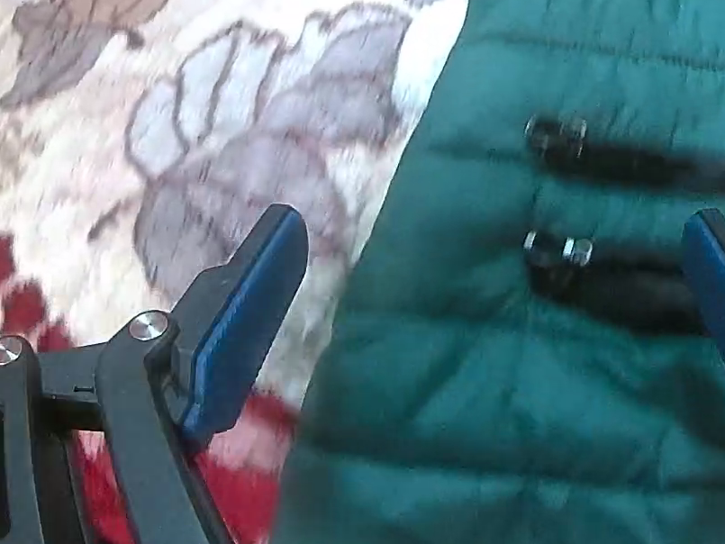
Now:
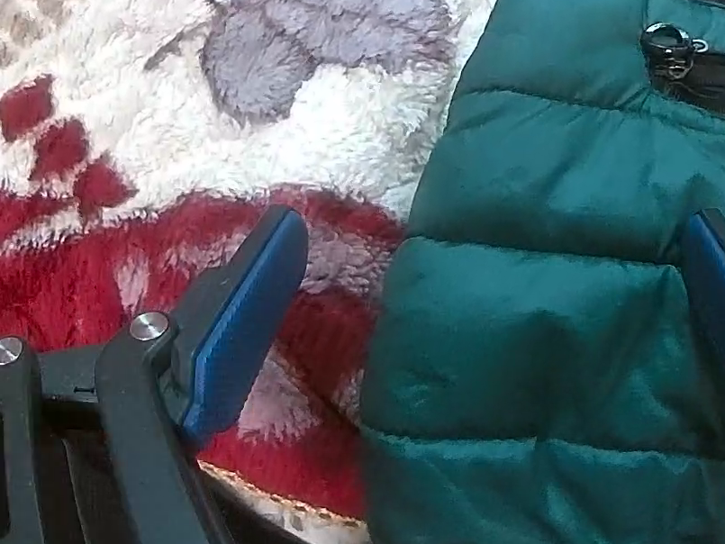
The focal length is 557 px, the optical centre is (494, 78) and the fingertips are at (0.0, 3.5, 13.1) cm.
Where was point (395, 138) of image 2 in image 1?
[295, 335]
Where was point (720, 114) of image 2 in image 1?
[602, 320]
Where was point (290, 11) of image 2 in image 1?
[207, 194]
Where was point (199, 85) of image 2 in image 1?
[133, 261]
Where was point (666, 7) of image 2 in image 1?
[554, 208]
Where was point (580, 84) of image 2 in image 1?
[458, 299]
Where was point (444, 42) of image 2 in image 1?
[340, 237]
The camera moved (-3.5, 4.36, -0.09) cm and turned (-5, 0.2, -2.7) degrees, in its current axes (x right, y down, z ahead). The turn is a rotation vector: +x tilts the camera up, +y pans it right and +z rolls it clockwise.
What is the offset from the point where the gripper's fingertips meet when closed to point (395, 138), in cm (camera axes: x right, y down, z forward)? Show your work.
Match in image 1: (295, 335)
Lens distortion: too large to triangulate
Depth ≈ 15.1 cm
Right of the camera = (x - centre x) · depth / focal length = (395 - 494) · 15.1 / 557 = -2.7 cm
Down from the camera = (y - centre y) · depth / focal length = (138 - 78) · 15.1 / 557 = 1.6 cm
Offset = (right, down, depth) - fingertips = (-2.7, 1.6, 15.1) - (0.0, 3.5, 13.1) = (-2.7, -1.9, 2.0) cm
Between the fingers? no
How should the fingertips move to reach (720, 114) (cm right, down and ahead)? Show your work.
Match in image 1: (602, 320)
Lens distortion: too large to triangulate
Depth ≈ 13.8 cm
Right of the camera ≈ 6.0 cm
Down from the camera ≈ 1.0 cm
Offset = (right, down, depth) - fingertips = (6.0, 1.0, 13.8) - (0.0, 3.5, 13.1) = (6.0, -2.5, 0.7) cm
Between the fingers? no
